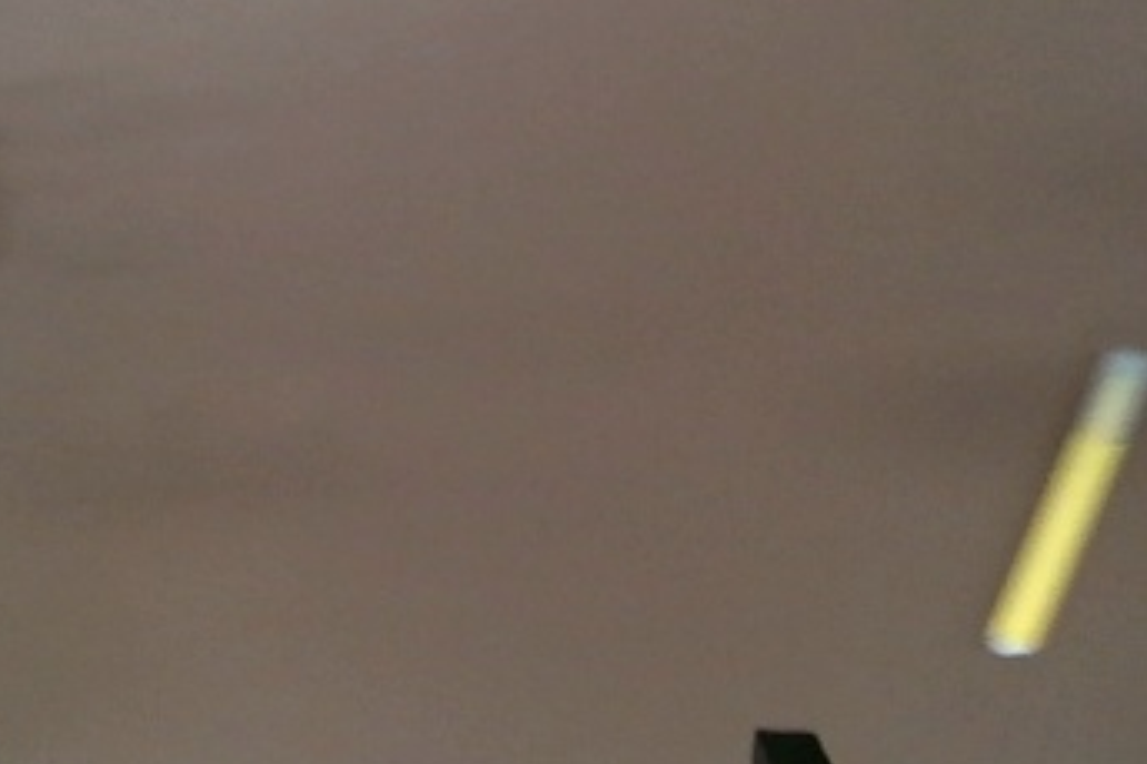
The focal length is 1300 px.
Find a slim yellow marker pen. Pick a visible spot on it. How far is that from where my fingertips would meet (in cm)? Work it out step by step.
Where the fingertips would meet: at (383, 758), depth ≈ 16.4 cm
Slim yellow marker pen: at (1095, 452), depth ≈ 49.6 cm
Forward = object depth − fingertip depth = 49.6 − 16.4 = 33.2 cm
Right of the fingertips ≈ 25.3 cm
Down from the fingertips ≈ 0.3 cm
Straight-line distance = √(forward² + right² + down²) = √(33.2² + 25.3² + 0.3²) = 41.7 cm
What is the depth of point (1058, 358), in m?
0.494
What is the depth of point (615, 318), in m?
0.538
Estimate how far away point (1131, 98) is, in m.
0.463
